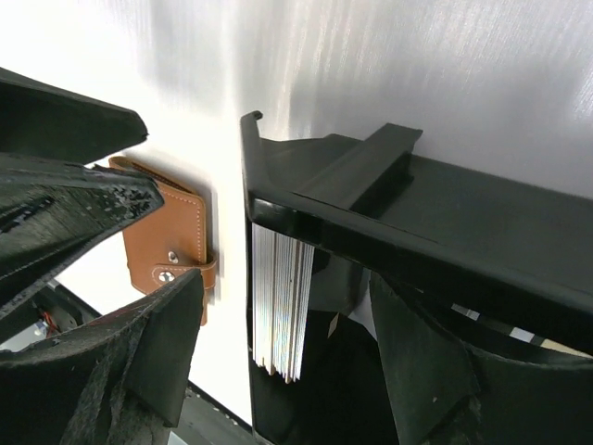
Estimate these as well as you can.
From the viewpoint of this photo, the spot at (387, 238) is 8.0 centimetres away.
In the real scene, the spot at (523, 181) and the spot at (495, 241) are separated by 5.5 centimetres, point to point.
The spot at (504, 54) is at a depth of 11.3 centimetres.
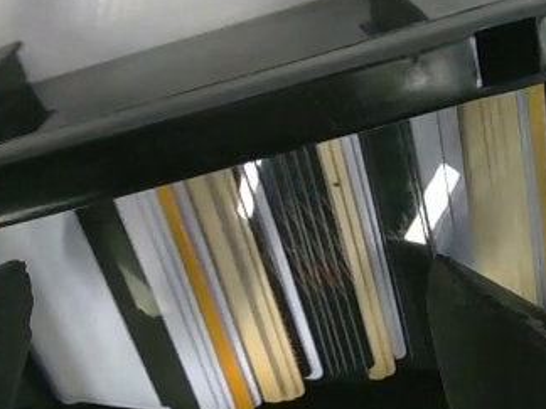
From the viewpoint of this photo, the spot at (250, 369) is 17.7 centimetres away.
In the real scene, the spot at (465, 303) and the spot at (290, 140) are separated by 6.1 centimetres, point to point.
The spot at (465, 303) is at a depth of 12.7 centimetres.
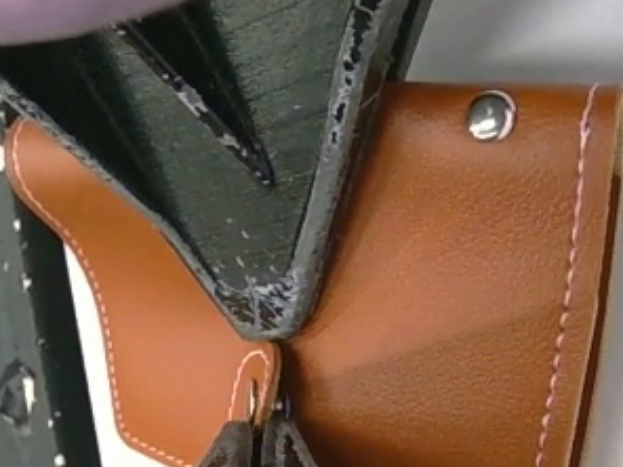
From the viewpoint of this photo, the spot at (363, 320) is 13.1 centimetres away.
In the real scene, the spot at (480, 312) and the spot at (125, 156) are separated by 5.8 centimetres, point to point.
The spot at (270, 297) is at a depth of 13.7 centimetres.
